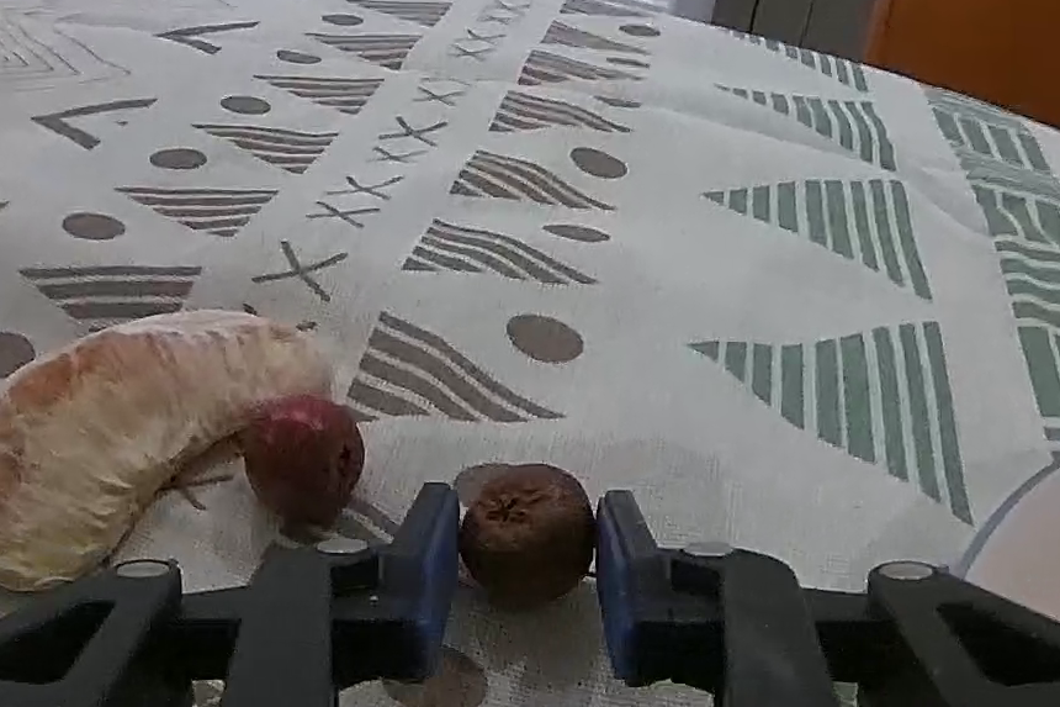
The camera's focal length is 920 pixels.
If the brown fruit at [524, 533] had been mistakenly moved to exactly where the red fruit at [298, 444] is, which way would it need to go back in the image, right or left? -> right
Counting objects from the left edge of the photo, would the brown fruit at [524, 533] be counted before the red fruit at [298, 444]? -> no
